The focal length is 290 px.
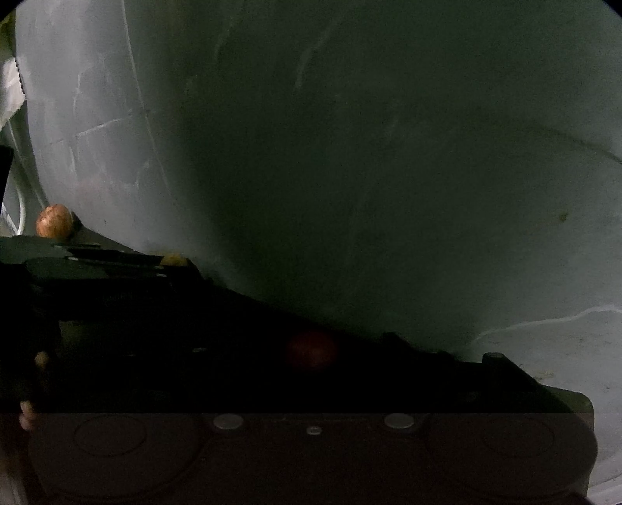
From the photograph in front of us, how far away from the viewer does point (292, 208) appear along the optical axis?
0.15 meters

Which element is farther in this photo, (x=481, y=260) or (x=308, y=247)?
(x=308, y=247)

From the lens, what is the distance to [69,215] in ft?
1.02

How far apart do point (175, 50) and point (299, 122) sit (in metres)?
0.08

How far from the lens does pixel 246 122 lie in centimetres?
12.4

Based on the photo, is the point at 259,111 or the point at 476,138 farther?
the point at 259,111

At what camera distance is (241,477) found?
39mm

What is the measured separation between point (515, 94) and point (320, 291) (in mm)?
152

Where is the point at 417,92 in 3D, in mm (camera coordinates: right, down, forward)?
(37, -63, 85)

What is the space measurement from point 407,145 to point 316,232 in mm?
68

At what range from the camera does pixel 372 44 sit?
0.260 ft

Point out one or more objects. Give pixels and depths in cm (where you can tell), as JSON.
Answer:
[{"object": "brownish-orange fruit", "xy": [55, 225]}, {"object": "round red fruit", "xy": [311, 348], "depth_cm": 15.5}]

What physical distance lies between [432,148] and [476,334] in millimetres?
110

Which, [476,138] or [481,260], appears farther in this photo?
[481,260]

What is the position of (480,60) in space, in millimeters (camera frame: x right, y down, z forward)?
(55, -69, 66)

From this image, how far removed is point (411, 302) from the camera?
155 millimetres

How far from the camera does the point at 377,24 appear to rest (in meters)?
0.07

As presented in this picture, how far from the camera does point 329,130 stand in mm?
111
